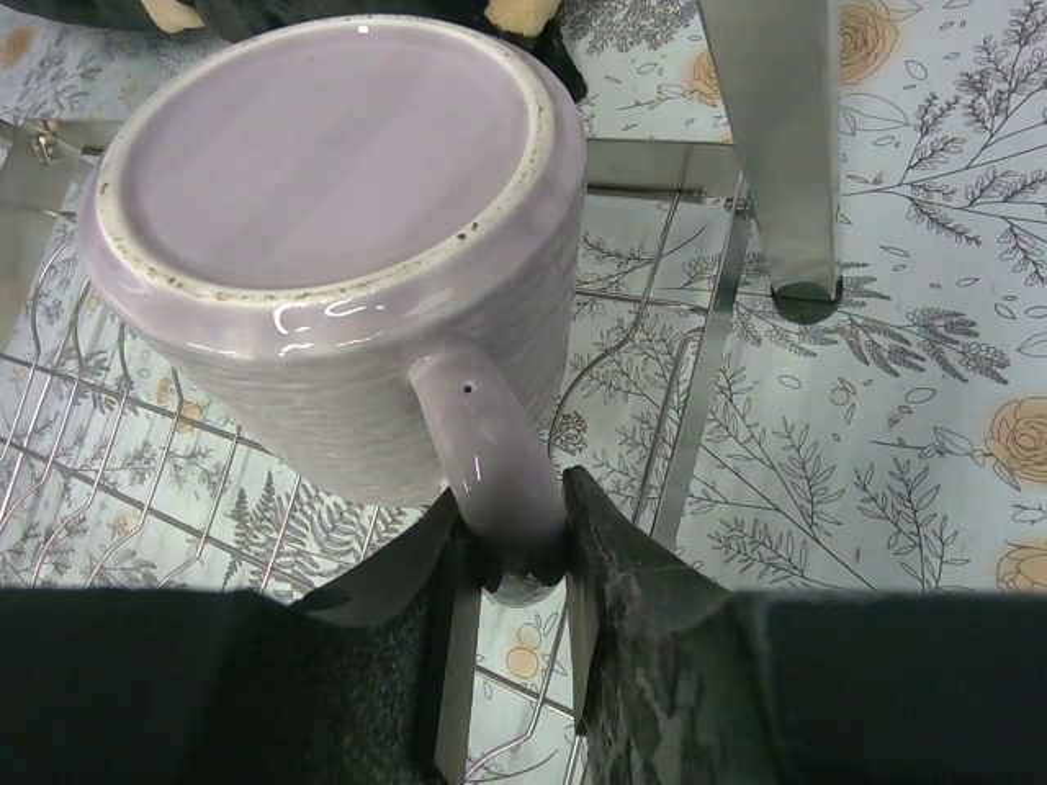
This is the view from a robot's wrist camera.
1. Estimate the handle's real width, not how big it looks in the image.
It's about 1.6 centimetres across.
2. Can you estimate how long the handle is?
Best guess, 3.7 centimetres.
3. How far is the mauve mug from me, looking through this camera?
The depth is 11.2 centimetres.
